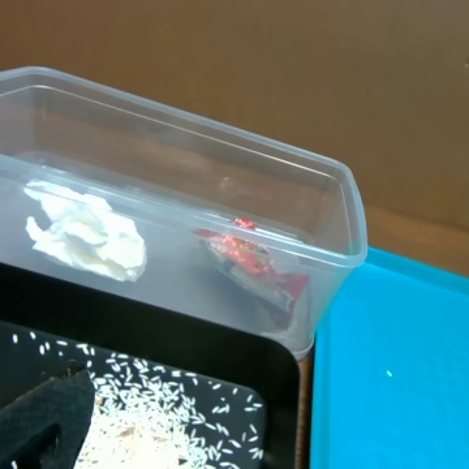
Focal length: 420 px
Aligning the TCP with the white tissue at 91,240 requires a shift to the left.
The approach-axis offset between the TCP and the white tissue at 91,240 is 174 mm.
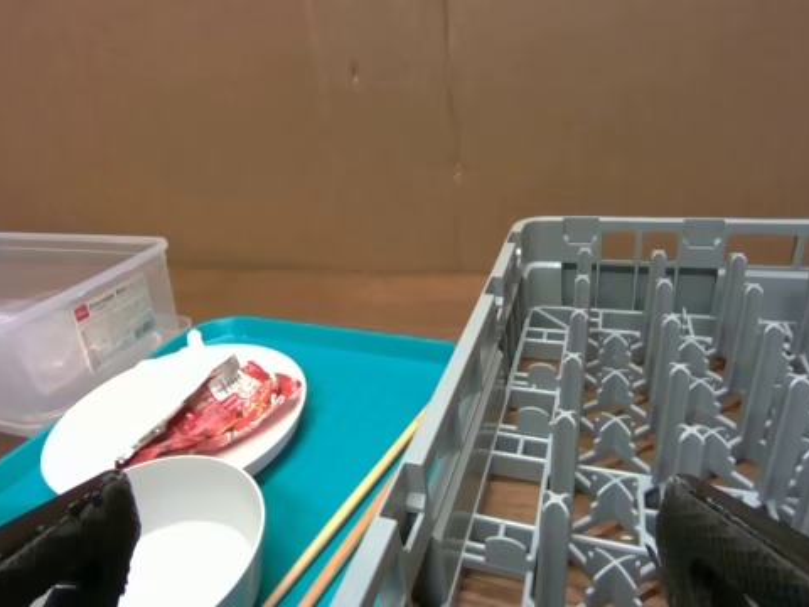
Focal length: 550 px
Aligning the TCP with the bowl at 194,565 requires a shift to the left.
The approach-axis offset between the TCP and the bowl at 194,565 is 138 mm.
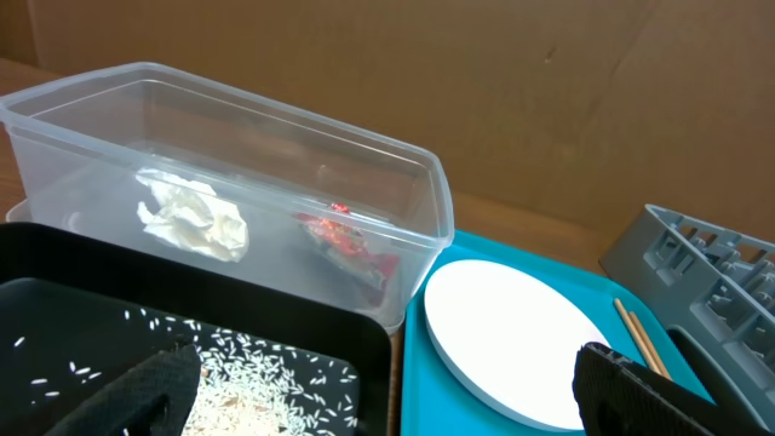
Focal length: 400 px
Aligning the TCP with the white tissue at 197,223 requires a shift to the left.
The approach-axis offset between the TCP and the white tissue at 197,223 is 173 mm.
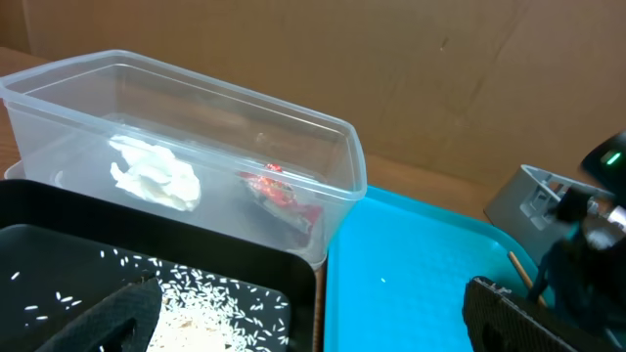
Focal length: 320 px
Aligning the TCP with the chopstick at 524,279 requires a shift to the right.
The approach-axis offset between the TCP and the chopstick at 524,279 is 250 mm.
